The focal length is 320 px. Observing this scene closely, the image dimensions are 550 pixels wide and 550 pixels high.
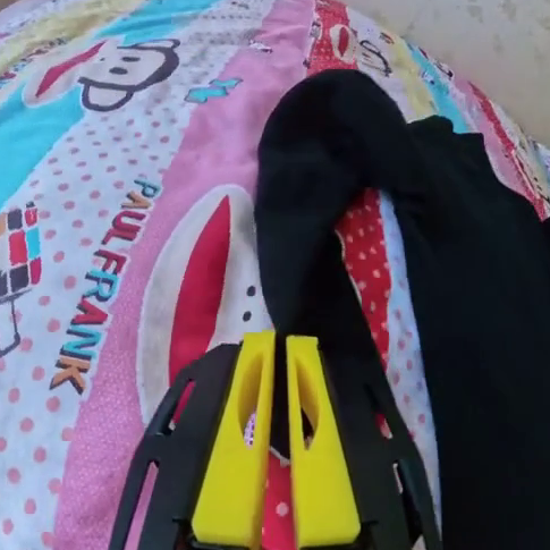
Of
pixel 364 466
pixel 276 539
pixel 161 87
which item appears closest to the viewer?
pixel 364 466

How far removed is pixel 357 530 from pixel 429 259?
0.32m

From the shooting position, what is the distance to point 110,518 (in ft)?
0.44

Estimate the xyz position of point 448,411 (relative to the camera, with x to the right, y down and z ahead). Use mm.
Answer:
(160, 118, 249)

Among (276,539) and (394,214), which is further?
(394,214)

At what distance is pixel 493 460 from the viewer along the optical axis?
0.23m

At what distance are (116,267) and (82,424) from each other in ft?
0.36

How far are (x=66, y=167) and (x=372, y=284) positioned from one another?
29.2 cm

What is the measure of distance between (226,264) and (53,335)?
5.16 inches

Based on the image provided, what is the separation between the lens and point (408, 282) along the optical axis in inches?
11.94

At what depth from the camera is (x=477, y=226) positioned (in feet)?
1.31

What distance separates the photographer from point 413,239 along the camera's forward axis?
32.5cm

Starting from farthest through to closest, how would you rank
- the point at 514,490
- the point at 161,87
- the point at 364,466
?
1. the point at 161,87
2. the point at 514,490
3. the point at 364,466

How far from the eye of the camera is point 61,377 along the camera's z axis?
0.17 m

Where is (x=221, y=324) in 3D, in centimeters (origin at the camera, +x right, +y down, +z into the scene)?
(-3.7, 3.4, 22.0)

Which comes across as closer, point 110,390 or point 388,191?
point 110,390

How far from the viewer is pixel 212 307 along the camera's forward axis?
8.79 inches

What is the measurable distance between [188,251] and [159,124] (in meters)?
0.16

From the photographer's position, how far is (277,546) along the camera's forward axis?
15.4cm

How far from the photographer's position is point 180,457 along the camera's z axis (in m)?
0.07

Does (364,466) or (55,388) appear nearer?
(364,466)

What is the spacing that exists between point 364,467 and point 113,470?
0.519 ft

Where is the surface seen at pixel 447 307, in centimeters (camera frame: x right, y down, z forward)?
(17.7, 2.8, 30.1)
